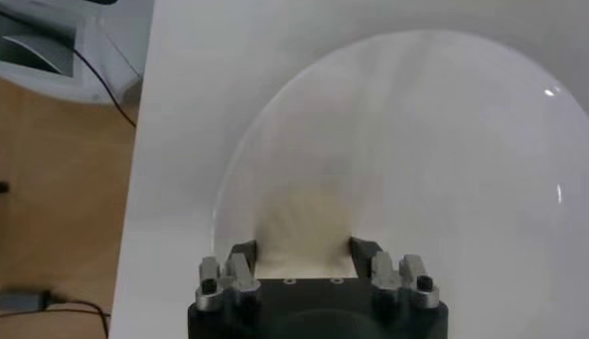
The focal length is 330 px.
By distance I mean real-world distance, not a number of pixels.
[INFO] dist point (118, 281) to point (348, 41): 255 millimeters
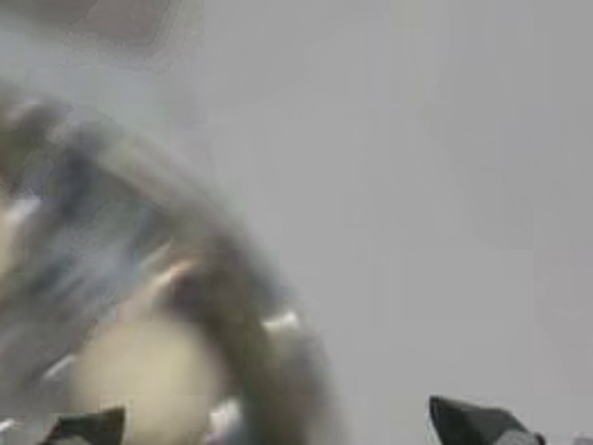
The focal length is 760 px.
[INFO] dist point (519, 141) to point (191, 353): 289 millimeters
